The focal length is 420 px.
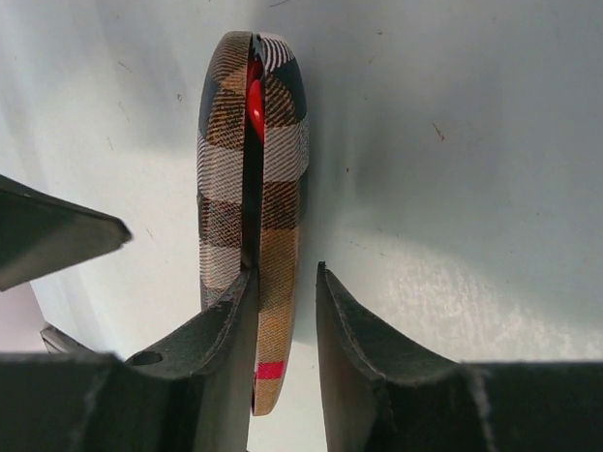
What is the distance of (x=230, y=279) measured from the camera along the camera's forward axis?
14.1 cm

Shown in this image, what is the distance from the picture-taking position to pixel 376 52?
0.139 metres

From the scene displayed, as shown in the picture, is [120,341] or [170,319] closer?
[170,319]

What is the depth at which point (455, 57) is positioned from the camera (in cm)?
12.3

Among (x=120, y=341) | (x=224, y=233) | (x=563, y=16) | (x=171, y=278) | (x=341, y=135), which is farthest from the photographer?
(x=120, y=341)

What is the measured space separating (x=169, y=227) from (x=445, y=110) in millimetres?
202

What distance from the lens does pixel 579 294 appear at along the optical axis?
4.73 inches

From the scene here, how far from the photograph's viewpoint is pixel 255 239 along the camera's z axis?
5.32 inches

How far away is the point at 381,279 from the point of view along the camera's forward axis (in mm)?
168

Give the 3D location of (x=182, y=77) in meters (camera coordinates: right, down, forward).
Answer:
(-0.062, -0.077, 0.215)

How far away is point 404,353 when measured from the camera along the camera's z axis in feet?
0.248

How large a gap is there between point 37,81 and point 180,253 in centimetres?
22.5

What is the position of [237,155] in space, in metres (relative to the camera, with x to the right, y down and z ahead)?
(-0.019, -0.020, 0.121)

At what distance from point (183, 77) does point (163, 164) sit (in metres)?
0.061

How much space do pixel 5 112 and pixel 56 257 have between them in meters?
0.368

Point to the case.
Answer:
(256, 190)

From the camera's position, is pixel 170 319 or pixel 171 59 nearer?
pixel 171 59

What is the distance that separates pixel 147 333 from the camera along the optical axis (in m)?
0.371
